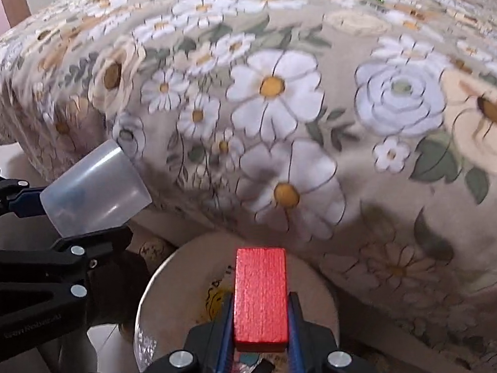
Give your best guess for how wide the red block is. 2.0 centimeters
Let me know the depth of the flowery bedspread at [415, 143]. 15.7 centimeters
The flowery bedspread at [415, 143] and the red block at [260, 326]: distance? 13.7 centimeters
